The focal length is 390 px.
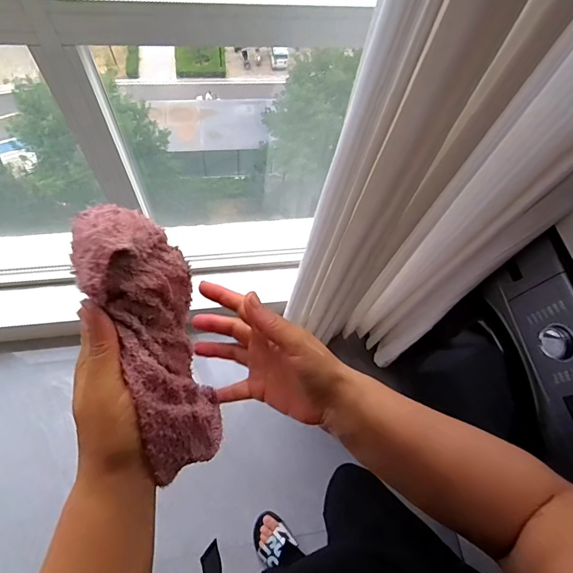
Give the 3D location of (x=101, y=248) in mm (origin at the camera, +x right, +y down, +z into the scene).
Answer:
(-106, -23, 222)

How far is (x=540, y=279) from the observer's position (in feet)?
2.300

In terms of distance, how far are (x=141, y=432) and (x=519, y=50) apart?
52.3 cm

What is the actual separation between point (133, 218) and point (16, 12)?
0.528 m

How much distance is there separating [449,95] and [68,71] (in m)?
0.597

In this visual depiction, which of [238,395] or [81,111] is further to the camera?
[81,111]

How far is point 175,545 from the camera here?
1.224 m

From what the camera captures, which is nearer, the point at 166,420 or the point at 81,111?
the point at 166,420

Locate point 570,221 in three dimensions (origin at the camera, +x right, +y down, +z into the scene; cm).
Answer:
(46.9, -11.0, 63.4)

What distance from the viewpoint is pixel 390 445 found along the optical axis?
1.078 ft

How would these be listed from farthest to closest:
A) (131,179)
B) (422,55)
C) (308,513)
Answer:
(308,513) → (131,179) → (422,55)

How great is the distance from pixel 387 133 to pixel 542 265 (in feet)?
1.329

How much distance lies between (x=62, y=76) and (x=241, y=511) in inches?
48.70

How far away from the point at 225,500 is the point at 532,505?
3.760 ft

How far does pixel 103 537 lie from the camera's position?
252mm

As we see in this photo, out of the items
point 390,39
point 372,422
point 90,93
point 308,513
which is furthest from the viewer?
point 308,513

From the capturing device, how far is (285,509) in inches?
48.89

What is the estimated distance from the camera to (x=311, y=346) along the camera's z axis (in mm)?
318

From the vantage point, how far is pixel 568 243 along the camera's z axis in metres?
0.651

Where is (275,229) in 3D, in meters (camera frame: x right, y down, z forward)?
(-0.042, -0.216, 1.433)

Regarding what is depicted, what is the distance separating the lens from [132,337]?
0.837ft

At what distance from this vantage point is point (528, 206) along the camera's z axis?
29.62 inches

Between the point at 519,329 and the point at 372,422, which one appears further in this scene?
the point at 519,329
